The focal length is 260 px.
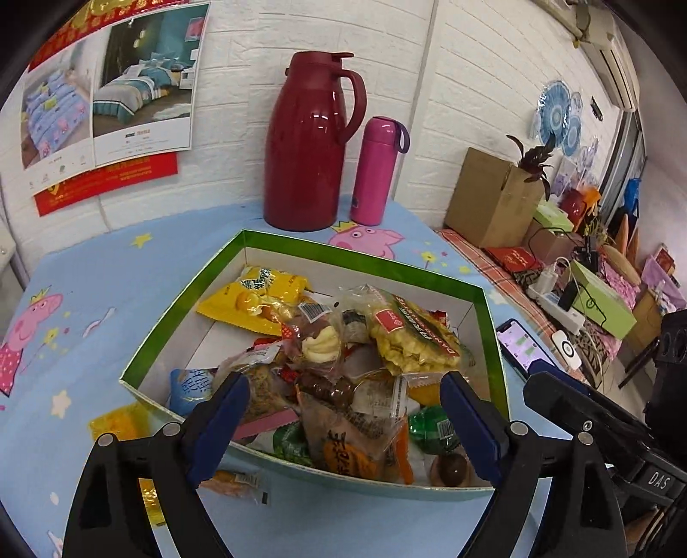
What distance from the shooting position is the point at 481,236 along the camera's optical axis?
2.030 feet

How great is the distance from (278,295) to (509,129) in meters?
0.827

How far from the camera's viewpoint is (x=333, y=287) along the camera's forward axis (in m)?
0.304

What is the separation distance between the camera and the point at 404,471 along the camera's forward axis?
0.452ft

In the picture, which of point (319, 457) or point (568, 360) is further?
point (568, 360)

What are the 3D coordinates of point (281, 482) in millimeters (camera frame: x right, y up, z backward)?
(-48, -138, -163)

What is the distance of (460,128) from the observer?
520 millimetres

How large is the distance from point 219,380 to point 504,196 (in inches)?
27.11

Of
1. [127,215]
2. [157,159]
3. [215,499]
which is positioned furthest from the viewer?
[127,215]

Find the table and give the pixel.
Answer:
(107, 275)

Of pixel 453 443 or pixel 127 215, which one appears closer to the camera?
pixel 453 443

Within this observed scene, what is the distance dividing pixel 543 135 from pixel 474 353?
3.113ft

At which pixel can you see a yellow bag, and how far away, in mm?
[253,301], 227 mm

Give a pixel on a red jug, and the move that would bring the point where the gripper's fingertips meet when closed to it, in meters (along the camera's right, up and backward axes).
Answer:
(309, 146), offset (-0.051, 0.263, -0.210)

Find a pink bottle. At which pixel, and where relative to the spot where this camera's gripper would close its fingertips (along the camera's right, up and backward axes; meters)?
[376,172], offset (0.053, 0.249, -0.269)

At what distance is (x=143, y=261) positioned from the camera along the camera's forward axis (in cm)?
31.7

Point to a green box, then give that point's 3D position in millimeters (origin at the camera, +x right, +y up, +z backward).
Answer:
(180,318), at (-141, -14, -197)

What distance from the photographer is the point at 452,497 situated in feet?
0.462

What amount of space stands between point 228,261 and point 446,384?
0.794 feet

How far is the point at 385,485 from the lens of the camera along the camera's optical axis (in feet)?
0.384

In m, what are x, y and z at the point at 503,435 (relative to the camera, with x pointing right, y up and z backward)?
(0.050, -0.042, -0.065)

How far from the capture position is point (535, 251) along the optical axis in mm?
672
